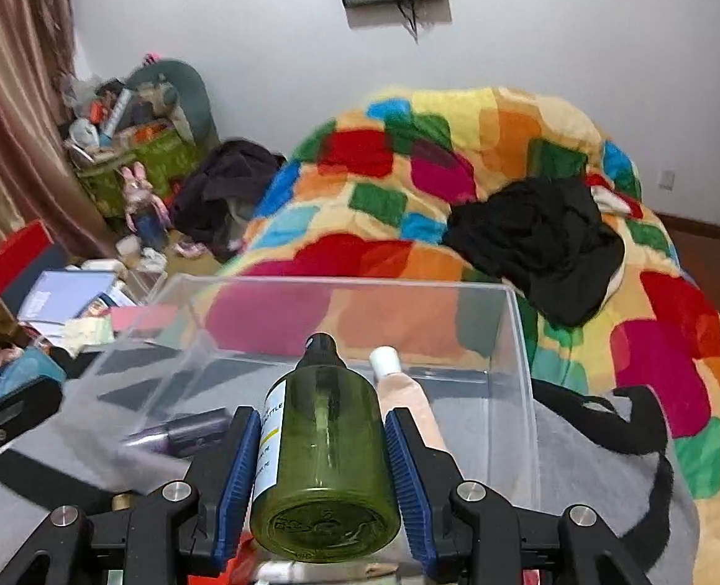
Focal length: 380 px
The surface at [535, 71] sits 127.0 cm from the camera.
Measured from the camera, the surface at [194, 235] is 97.7 cm away.
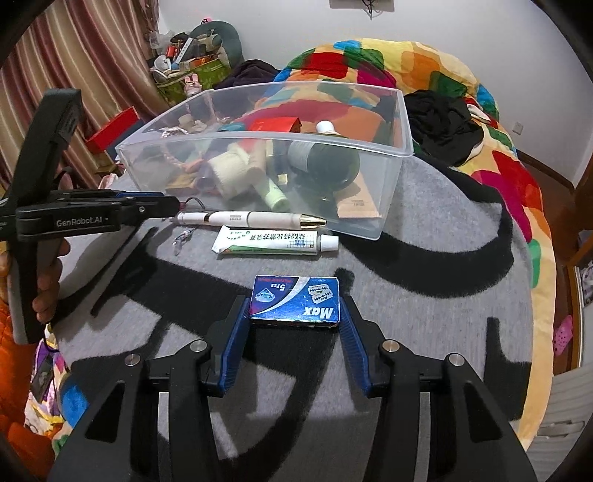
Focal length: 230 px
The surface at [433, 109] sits 43.1 cm from the camera.
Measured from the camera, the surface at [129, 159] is 17.3 cm away.
